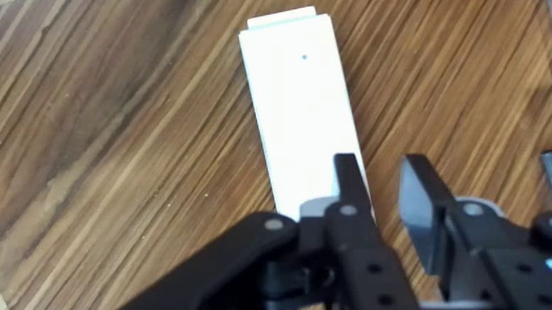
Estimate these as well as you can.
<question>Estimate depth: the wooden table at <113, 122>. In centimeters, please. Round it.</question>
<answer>25 centimeters</answer>
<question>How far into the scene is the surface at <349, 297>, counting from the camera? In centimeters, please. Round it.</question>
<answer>9 centimeters</answer>
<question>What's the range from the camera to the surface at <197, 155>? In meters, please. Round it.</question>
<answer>0.25 meters</answer>
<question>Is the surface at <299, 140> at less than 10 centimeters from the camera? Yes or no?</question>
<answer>no</answer>
